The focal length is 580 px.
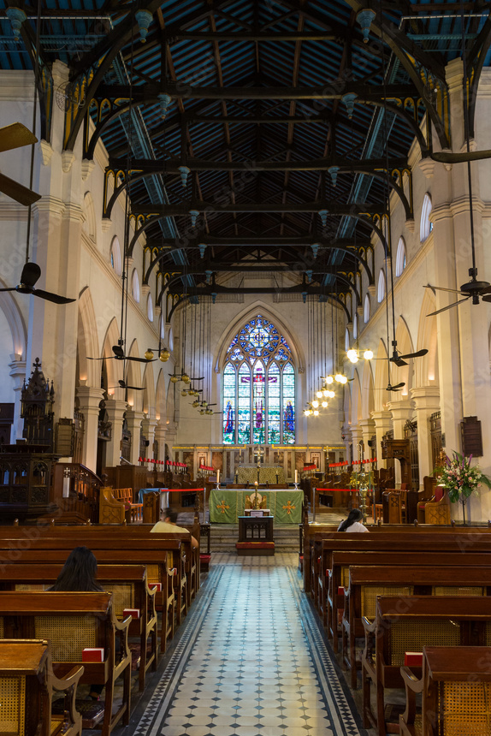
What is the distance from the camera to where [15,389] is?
11.7m

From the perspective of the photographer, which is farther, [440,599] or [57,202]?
[57,202]

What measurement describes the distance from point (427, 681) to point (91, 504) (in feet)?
33.8

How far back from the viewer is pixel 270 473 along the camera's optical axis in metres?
21.2

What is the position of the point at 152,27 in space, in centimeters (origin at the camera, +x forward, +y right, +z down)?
(1198, -187, -687)

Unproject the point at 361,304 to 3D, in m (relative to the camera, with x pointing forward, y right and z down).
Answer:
(23.02, 4.61, -2.53)

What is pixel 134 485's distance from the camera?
1448 cm

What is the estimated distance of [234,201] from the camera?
73.4ft

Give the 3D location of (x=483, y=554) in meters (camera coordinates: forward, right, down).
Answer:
(5.18, 2.17, 1.71)

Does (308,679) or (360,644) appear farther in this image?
(360,644)

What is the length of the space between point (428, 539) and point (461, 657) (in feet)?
15.5

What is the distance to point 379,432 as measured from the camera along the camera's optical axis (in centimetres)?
2001

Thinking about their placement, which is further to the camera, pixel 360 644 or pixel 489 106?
pixel 489 106

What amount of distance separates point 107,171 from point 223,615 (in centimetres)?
1202

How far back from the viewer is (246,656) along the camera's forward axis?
5249mm

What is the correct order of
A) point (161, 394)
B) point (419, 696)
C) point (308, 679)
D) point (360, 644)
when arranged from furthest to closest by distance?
point (161, 394), point (360, 644), point (308, 679), point (419, 696)

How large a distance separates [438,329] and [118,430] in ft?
31.6

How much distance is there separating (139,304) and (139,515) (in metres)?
7.46

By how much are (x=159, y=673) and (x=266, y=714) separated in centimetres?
123

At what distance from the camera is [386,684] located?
3.31 metres

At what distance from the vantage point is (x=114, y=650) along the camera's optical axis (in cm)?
336

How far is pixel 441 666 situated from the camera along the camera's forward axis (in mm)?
2203

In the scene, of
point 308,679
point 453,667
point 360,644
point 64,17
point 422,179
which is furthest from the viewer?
point 422,179
